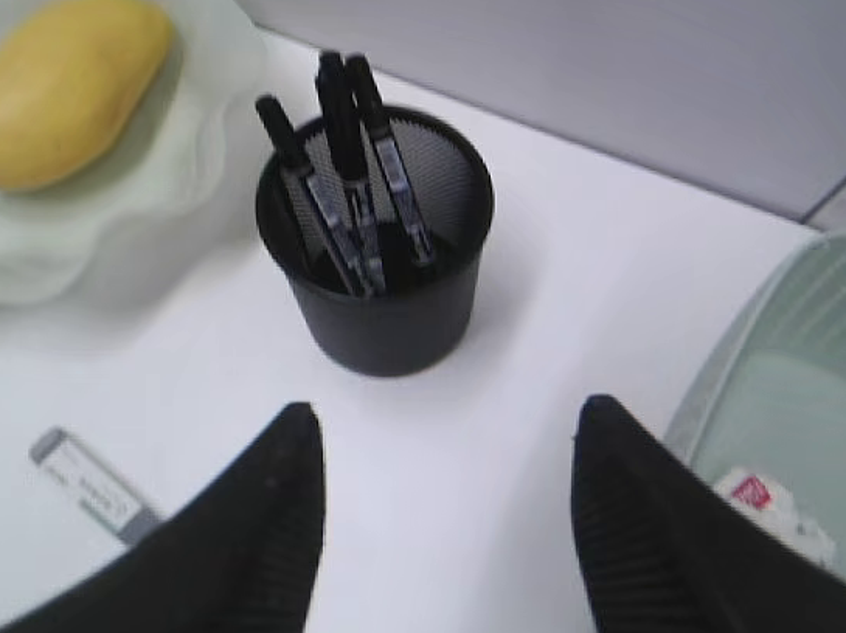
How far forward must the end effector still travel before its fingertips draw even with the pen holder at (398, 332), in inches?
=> 5.9 inches
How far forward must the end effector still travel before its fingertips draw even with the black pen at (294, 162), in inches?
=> 6.2 inches
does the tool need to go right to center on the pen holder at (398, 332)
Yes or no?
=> No
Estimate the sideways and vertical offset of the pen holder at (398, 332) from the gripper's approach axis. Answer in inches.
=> Left by 0.7 inches / down by 2.2 inches
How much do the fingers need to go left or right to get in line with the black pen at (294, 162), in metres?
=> Left by 0.052 metres
